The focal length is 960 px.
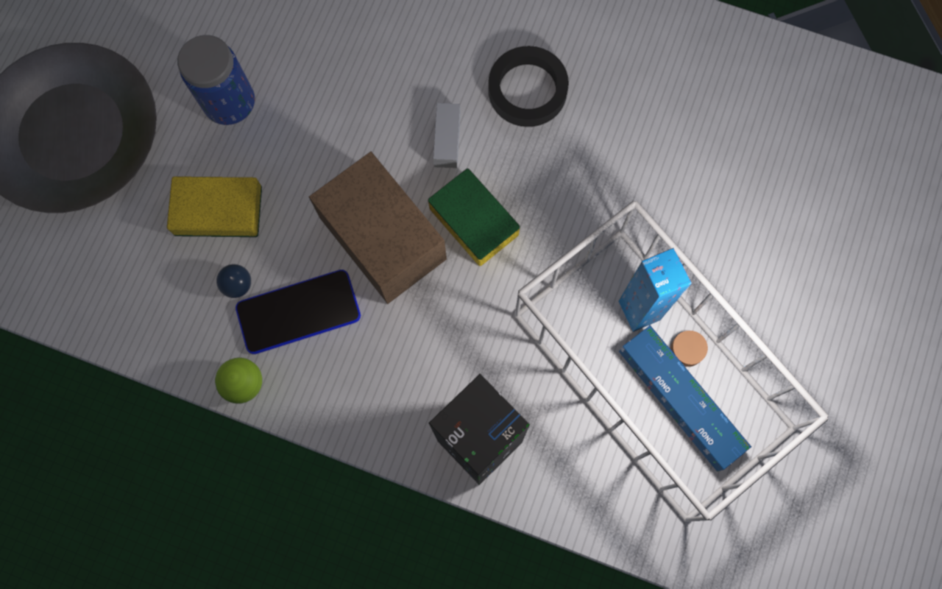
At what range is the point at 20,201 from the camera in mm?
1246

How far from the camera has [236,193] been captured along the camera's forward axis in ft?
4.050

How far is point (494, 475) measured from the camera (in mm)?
1175

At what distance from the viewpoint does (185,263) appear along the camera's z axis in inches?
49.02

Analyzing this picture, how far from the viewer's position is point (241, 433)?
1.837m

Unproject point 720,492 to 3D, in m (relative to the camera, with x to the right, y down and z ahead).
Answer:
(0.301, 0.239, 1.158)

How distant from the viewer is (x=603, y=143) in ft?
4.193

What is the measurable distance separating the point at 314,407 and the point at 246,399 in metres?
0.085

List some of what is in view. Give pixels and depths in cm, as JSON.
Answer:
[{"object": "box", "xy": [379, 227], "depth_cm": 116.4}]

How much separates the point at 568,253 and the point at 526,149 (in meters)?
0.222

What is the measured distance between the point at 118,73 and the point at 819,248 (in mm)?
957

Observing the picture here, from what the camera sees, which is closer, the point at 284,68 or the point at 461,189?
the point at 461,189

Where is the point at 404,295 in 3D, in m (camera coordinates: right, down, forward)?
(-0.085, 0.001, 1.231)

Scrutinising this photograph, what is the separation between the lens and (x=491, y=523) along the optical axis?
1790 millimetres

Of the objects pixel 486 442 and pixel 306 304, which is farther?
pixel 306 304

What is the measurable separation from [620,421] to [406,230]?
1.117 feet

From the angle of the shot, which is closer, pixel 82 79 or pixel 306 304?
pixel 306 304

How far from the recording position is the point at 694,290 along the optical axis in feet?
4.028
